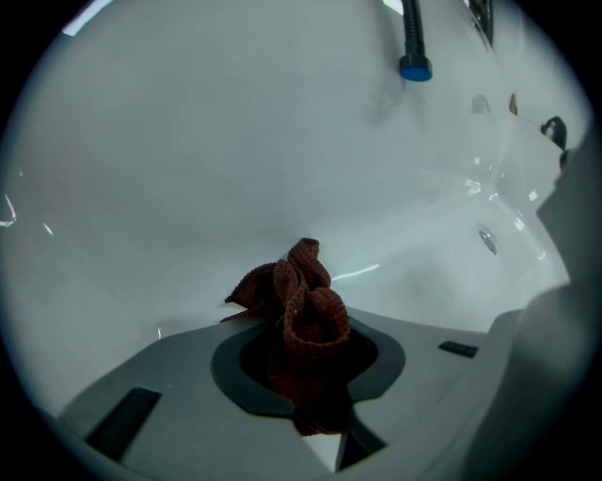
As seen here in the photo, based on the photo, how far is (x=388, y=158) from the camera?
4.67 inches

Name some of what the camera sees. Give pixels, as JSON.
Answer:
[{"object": "crumpled dark red cloth", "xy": [299, 316]}]

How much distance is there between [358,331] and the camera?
0.062 metres
